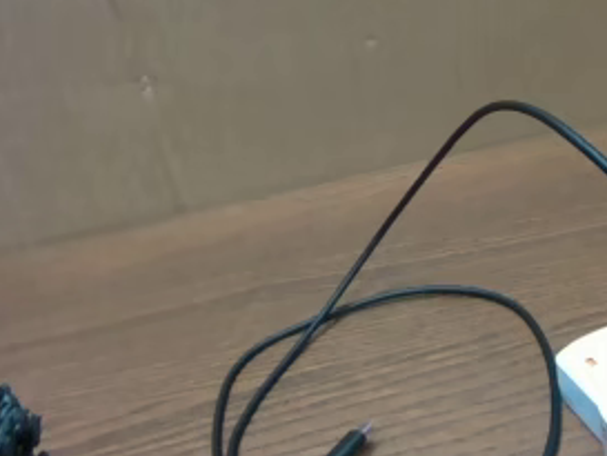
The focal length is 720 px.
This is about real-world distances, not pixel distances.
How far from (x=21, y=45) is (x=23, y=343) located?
0.243m

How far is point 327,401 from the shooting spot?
39.4 centimetres

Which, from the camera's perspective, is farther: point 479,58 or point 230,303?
point 479,58

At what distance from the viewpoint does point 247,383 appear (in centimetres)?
42.7

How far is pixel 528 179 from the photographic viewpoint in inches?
21.65

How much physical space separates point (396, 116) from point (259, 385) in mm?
291

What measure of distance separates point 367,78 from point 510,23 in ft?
0.422

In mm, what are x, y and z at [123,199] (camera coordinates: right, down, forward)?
(-158, -27, 670)

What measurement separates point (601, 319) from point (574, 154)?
21.9cm

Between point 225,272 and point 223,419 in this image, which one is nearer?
point 223,419

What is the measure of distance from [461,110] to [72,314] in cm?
34.9

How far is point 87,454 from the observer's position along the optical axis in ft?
1.356

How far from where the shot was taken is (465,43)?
587 millimetres

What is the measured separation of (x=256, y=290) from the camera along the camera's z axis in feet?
1.687

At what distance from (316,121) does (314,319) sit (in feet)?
0.725

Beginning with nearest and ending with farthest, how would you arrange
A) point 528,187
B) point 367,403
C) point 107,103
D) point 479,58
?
point 367,403
point 528,187
point 479,58
point 107,103

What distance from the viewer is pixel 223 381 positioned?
1.429ft

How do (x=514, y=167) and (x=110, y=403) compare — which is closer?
(x=110, y=403)

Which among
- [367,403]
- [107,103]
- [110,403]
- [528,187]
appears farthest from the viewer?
[107,103]

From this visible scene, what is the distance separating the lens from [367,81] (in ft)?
1.992

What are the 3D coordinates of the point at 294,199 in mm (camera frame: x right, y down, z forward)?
(-6, -26, 629)

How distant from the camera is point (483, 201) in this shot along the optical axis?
0.536 meters

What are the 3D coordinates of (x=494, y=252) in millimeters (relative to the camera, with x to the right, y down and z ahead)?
(128, 16, 475)
